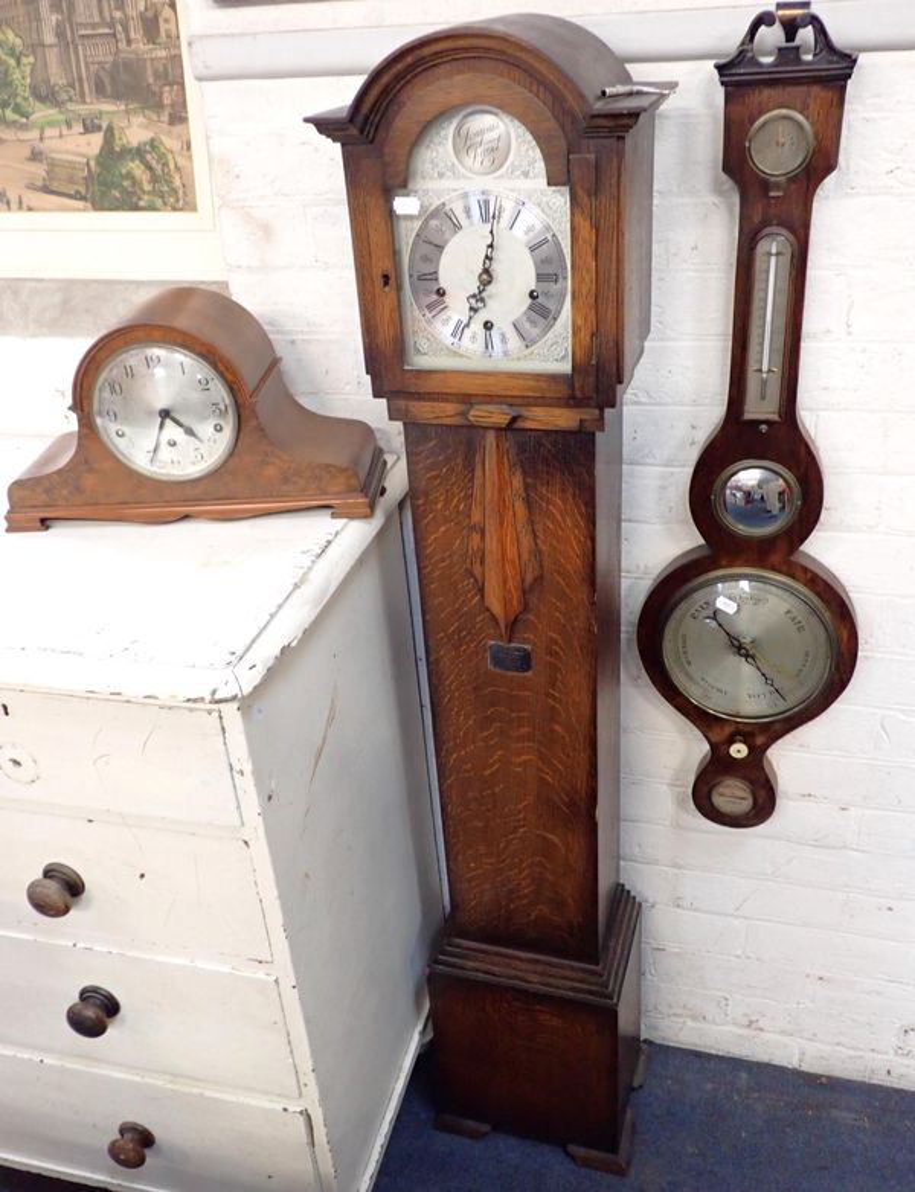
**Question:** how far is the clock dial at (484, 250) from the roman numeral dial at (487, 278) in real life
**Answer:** 0.03 metres.

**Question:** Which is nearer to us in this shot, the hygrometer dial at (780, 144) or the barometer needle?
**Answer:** The hygrometer dial.

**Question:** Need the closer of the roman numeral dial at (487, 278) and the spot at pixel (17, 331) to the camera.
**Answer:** The roman numeral dial at (487, 278).

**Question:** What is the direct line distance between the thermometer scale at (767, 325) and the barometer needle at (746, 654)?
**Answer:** 0.42 metres.

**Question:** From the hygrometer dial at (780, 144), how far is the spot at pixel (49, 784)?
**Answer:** 1.03 metres.

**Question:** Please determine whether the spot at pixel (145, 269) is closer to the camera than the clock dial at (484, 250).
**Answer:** No.

